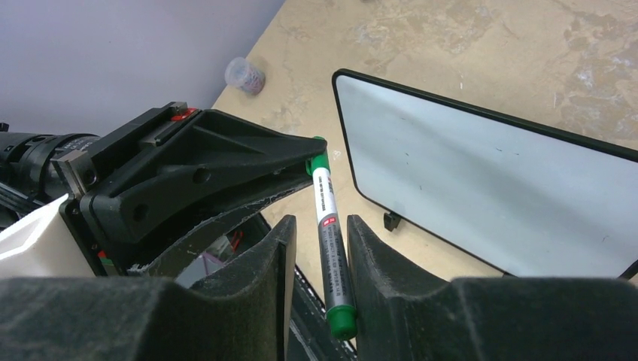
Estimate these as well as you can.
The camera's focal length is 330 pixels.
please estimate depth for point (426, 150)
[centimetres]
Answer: 32.2 cm
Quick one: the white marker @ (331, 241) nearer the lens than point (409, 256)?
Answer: Yep
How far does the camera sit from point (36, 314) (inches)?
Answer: 1.3 in
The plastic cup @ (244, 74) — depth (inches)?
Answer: 24.7 in
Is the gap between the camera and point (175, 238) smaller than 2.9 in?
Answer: Nope
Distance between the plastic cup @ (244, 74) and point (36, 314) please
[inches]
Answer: 25.6 in
